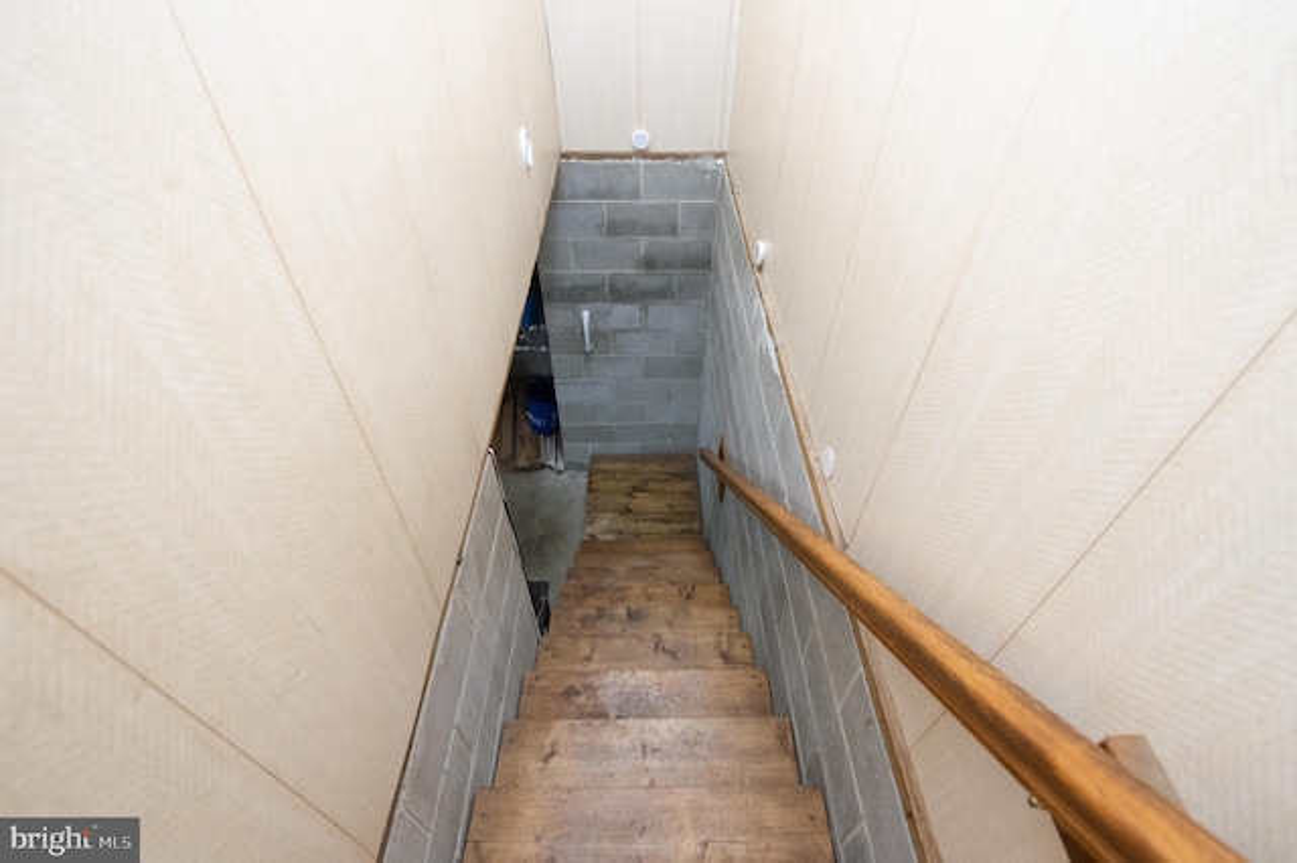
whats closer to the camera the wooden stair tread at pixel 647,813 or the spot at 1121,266 spot at 1121,266
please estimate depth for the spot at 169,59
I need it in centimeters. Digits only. 90.5
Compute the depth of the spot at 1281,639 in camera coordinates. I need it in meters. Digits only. 0.810
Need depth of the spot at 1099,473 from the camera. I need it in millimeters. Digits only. 942
